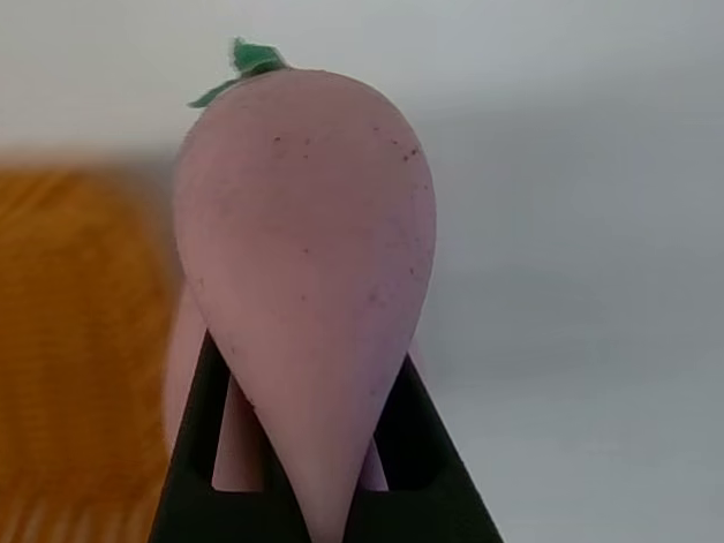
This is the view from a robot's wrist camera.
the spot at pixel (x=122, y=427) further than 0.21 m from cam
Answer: Yes
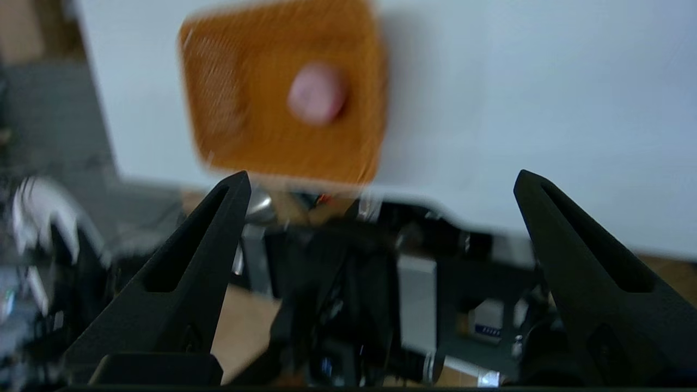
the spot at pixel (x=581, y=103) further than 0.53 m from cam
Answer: No
